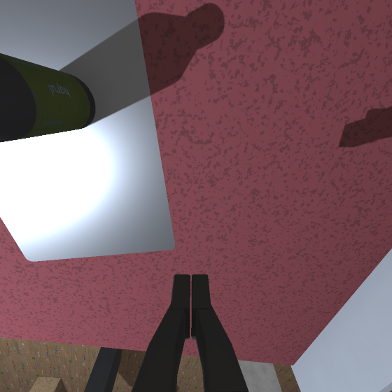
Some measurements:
- How far from the camera would you say the bottle at (41, 100) is? Tell me briefly.
- 6 inches or so.
- Depth-wise, how much farther is the surface at (299, 276) than the surface at (209, 170)? Tell me briefly.
- About 4 inches.
- Depth ordering question: the surface at (187, 366) in front of the surface at (134, 149) relative to the camera?
- nope
- I need to know if the surface at (370, 273) is closer than 7 inches to the camera.
- nope
- How far is the surface at (316, 381) from where the picture was taken? Answer in a sentence.
- Its depth is about 18 inches.
- Let me know the depth of the surface at (332, 220). Tell me briefly.
- Around 13 inches.
